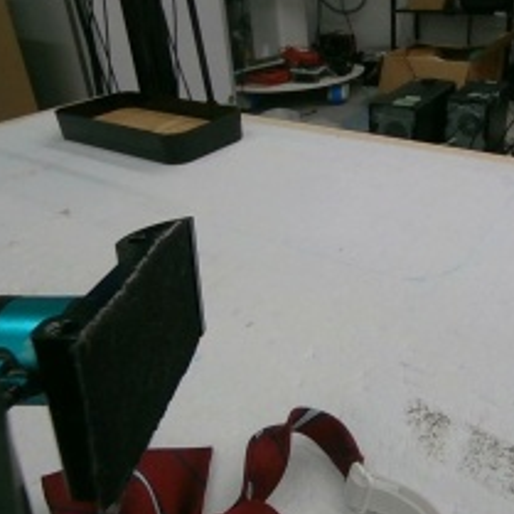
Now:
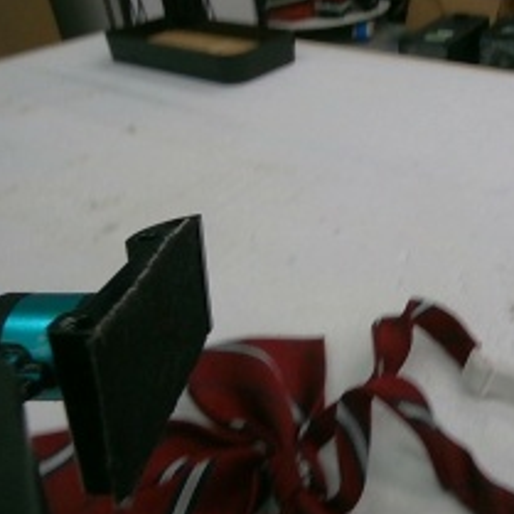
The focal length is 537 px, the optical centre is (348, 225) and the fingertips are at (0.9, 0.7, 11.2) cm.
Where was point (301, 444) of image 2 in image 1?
out of view
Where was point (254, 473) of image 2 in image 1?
out of view
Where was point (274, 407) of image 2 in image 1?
out of view
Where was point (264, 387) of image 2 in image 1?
[135, 511]
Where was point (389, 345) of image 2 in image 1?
[263, 463]
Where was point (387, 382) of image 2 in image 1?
[250, 510]
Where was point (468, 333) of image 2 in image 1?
[352, 443]
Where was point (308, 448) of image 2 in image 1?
out of view
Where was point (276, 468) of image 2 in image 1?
out of view
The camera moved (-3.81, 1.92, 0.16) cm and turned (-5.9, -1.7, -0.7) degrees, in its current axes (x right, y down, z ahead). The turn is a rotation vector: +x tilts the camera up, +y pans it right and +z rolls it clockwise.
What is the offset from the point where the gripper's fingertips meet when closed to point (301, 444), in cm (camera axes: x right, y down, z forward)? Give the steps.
In image 1: out of view, so can't triangulate
Estimated depth ≈ 16.3 cm
Right of the camera = (x − centre x) × depth / focal length = (301 − 348) × 16.3 / 537 = -1.4 cm
Down from the camera = (y − centre y) × depth / focal length = (444 − 225) × 16.3 / 537 = 6.6 cm
Offset = (right, down, depth) − fingertips = (-1.4, 6.6, 16.3) − (0.9, 0.7, 11.2) = (-2.3, 5.9, 5.1) cm
Would the fingertips close on that exact spot? no
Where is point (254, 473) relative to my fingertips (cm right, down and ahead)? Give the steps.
In image 1: out of view, so can't triangulate
Estimated depth ≈ 15.9 cm
Right of the camera = (x − centre x) × depth / focal length = (254 − 348) × 15.9 / 537 = -2.8 cm
Down from the camera = (y − centre y) × depth / focal length = (473 − 225) × 15.9 / 537 = 7.3 cm
Offset = (right, down, depth) − fingertips = (-2.8, 7.3, 15.9) − (0.9, 0.7, 11.2) = (-3.7, 6.6, 4.7) cm
Would the fingertips close on that exact spot? no
